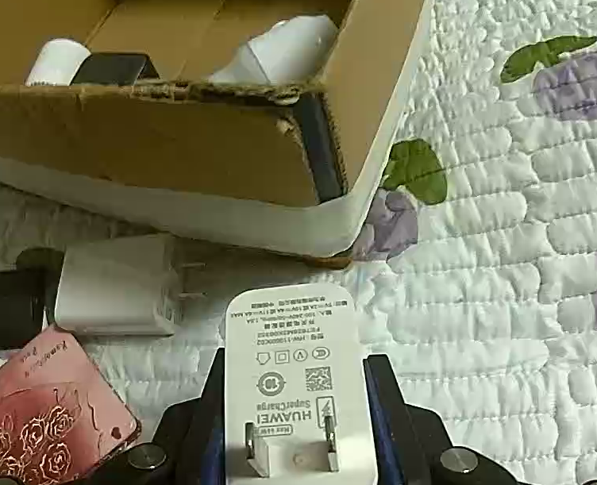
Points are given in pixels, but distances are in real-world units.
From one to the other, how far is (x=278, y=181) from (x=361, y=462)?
0.259 ft

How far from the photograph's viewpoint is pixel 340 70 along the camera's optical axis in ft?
0.348

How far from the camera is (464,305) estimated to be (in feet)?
0.549

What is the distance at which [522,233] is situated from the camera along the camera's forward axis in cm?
17.2

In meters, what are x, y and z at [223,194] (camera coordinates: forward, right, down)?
(0.149, -0.023, -0.015)

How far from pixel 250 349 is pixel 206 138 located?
55 mm

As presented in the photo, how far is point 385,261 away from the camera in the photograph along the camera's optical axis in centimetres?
18.5

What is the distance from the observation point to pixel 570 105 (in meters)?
0.177

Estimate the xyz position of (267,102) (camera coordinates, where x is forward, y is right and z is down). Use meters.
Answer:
(0.102, -0.007, -0.030)

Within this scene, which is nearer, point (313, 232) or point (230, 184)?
point (230, 184)

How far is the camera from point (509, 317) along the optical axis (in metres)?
0.160

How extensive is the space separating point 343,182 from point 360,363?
5.8 cm

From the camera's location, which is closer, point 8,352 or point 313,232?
point 313,232

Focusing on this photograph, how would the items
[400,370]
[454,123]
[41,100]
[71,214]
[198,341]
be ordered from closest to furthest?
[41,100] → [400,370] → [198,341] → [454,123] → [71,214]

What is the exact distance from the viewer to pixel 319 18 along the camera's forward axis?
20.0 centimetres

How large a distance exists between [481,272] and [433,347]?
0.112ft

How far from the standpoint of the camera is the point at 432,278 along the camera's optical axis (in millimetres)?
176

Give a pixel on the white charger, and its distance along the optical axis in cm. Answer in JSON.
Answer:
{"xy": [299, 396], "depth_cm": 9.0}
